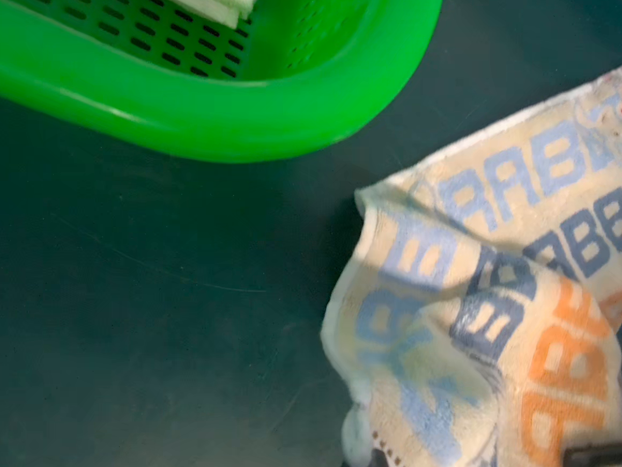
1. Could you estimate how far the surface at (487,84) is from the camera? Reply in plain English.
By my estimate, the surface at (487,84) is 22.6 cm from the camera.
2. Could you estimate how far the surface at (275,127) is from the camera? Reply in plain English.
By my estimate, the surface at (275,127) is 9.0 cm from the camera.
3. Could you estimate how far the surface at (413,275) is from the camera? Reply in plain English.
By my estimate, the surface at (413,275) is 18.4 cm from the camera.
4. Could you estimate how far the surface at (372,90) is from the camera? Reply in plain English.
By my estimate, the surface at (372,90) is 9.6 cm from the camera.
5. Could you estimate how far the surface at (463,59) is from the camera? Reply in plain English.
By my estimate, the surface at (463,59) is 22.1 cm from the camera.
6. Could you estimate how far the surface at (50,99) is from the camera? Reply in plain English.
By my estimate, the surface at (50,99) is 8.2 cm from the camera.
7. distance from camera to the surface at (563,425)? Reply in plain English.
The surface at (563,425) lies at roughly 17.1 cm from the camera.
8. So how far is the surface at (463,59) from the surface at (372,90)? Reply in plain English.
The 3D distance between the surface at (463,59) and the surface at (372,90) comes to 16.4 cm.
